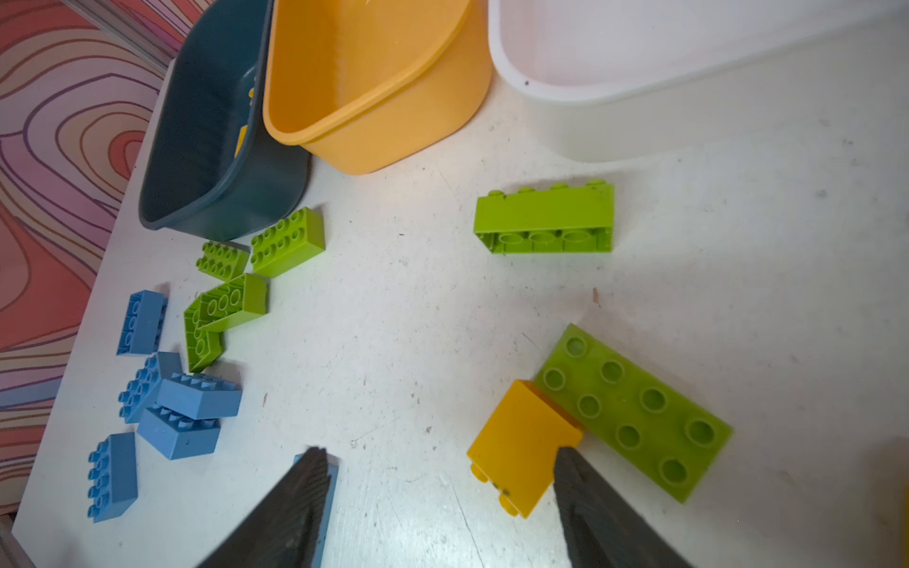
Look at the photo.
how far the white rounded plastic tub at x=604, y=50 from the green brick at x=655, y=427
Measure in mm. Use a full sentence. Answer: Between the white rounded plastic tub at x=604, y=50 and the green brick at x=655, y=427, the distance is 191 millimetres.
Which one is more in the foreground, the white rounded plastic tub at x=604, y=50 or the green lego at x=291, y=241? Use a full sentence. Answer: Looking at the white rounded plastic tub at x=604, y=50 and the green lego at x=291, y=241, what sits nearer the lens is the white rounded plastic tub.
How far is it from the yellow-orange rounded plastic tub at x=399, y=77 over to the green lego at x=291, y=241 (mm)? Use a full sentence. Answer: distance from the yellow-orange rounded plastic tub at x=399, y=77 to the green lego at x=291, y=241 is roughly 146 millimetres
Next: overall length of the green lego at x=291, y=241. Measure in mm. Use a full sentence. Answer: The true length of the green lego at x=291, y=241, not its pixel size, is 66 millimetres.
